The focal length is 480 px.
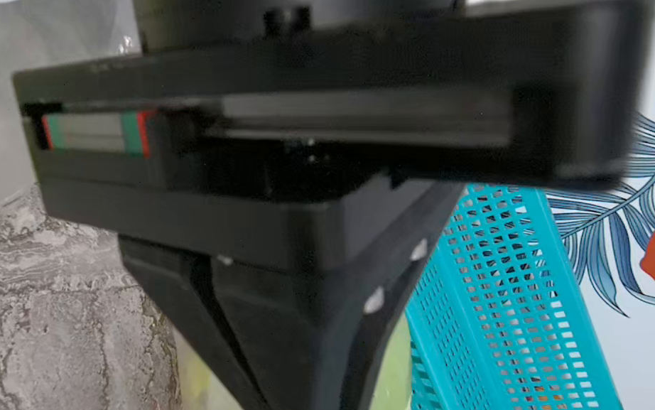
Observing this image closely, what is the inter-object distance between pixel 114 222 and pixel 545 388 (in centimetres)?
56.6

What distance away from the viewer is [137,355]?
0.266 m

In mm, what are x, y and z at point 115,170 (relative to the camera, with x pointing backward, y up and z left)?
(-74, 5, 35)

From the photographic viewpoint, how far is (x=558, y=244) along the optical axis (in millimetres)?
503

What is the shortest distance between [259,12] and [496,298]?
0.523m

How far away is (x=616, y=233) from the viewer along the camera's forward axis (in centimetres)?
55.4

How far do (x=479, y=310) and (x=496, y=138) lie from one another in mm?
533

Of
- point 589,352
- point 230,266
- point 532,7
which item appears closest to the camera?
point 532,7

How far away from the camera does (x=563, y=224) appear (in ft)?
1.881

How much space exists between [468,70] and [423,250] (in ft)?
0.174

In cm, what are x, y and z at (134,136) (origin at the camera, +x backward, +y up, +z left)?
(-7.0, 1.0, 3.0)

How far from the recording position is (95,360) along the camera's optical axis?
0.245m

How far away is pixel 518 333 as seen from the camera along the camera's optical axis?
543 millimetres

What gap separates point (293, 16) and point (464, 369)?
54.2cm

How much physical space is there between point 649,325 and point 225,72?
63.2cm

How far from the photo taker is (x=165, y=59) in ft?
0.211

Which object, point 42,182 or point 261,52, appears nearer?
point 261,52

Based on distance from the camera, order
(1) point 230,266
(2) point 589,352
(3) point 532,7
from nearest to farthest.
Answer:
(3) point 532,7 → (1) point 230,266 → (2) point 589,352

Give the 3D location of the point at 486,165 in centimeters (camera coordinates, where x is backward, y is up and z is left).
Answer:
(-5.6, 0.4, -1.6)

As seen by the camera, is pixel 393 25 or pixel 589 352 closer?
pixel 393 25

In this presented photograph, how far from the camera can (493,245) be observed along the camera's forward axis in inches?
20.79

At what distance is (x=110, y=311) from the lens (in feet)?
0.847
